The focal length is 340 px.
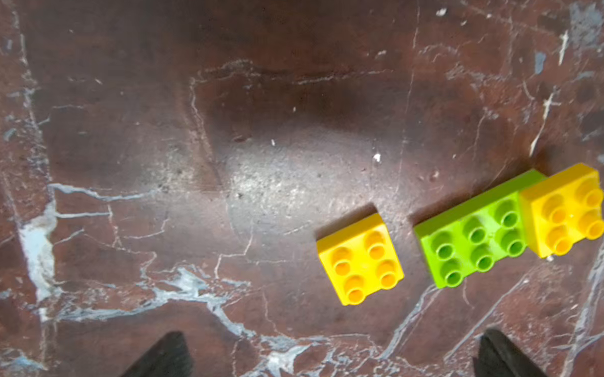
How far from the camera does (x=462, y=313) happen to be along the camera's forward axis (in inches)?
7.43

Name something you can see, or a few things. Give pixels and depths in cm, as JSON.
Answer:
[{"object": "long green brick", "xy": [471, 242], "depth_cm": 15.0}, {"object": "loose yellow brick", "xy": [360, 262], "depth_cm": 15.4}, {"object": "yellow square", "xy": [565, 209], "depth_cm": 13.9}]

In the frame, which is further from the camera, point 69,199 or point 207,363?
point 207,363

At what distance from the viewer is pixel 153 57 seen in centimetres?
12.1

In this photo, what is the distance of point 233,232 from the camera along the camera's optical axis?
0.504ft

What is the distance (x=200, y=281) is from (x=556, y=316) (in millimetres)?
204

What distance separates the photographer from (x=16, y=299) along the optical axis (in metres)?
0.158

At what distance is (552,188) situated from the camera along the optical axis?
0.139 meters

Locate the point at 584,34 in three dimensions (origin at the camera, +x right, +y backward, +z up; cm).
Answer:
(11.9, -12.9, 6.1)

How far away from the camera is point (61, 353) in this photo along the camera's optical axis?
0.172 m

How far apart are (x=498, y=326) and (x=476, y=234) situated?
0.078 metres

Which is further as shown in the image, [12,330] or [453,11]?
[12,330]

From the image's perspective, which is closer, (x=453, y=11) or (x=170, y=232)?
(x=453, y=11)

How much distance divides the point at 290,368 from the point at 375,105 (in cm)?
13.8

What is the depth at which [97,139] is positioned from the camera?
0.132 meters

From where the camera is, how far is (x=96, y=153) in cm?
13.4

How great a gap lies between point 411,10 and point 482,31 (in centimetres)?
3.1

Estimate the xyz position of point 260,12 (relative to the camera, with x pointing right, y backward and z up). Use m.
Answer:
(-0.014, -0.117, 0.058)
